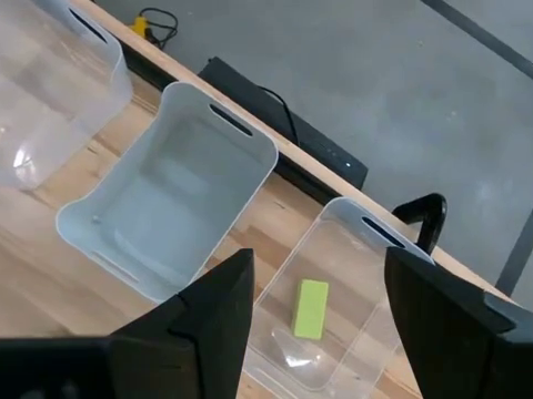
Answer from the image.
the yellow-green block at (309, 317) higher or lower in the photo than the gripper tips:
lower
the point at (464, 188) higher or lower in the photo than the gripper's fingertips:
higher
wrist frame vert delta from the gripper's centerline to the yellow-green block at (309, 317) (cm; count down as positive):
20
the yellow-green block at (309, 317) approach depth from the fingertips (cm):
22
